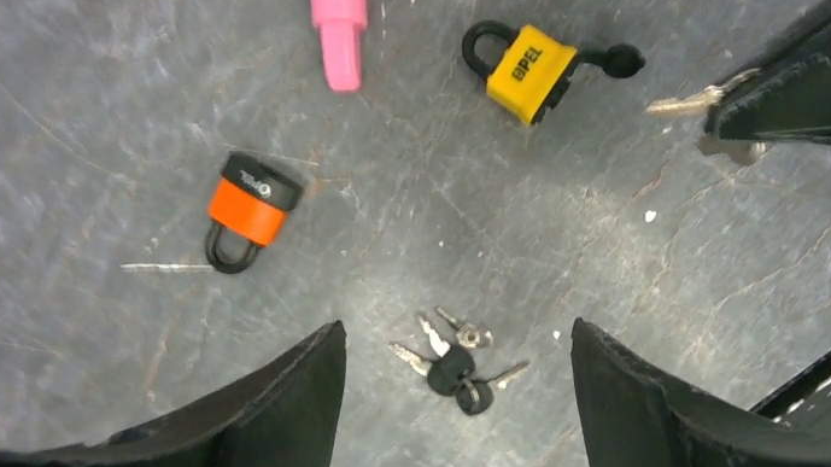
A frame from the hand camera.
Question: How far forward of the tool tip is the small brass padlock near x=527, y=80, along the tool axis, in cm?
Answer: Approx. 19.3 centimetres.

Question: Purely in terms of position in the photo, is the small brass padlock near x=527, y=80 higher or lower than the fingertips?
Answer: The small brass padlock near x=527, y=80 is higher in the photo.

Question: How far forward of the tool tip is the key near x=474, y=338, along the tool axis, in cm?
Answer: Approx. 10.2 centimetres.

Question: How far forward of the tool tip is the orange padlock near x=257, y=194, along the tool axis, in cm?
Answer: Approx. 15.0 centimetres.

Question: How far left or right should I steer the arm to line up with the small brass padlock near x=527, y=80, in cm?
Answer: Probably 3.8 centimetres right.

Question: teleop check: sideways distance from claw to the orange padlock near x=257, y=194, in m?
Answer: About 0.121 metres left, I think.

